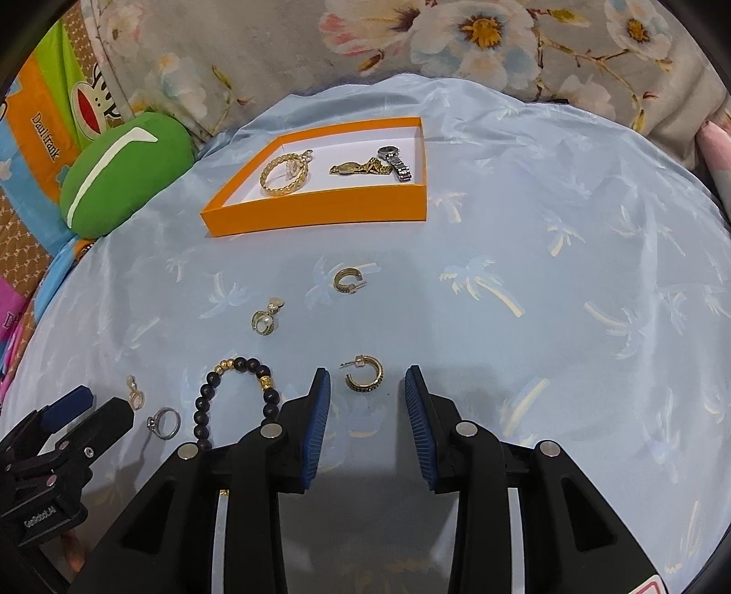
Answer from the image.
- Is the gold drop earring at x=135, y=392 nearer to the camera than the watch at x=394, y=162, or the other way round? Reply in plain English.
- I'd say the gold drop earring.
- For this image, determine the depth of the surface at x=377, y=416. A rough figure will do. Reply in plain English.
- Approximately 12 cm.
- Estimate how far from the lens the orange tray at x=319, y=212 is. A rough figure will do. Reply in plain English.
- 21 cm or so.
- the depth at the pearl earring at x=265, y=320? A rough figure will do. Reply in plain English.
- That's 16 cm.
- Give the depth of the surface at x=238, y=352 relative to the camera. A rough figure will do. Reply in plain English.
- Looks like 15 cm.
